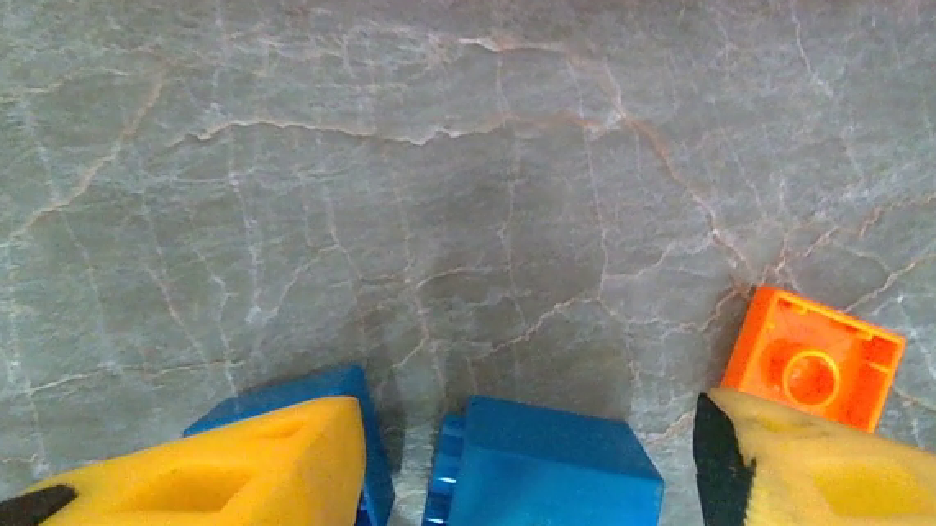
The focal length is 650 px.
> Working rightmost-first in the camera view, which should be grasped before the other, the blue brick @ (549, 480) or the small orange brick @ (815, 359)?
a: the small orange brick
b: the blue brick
a
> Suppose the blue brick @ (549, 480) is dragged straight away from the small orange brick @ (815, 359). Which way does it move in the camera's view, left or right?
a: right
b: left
b
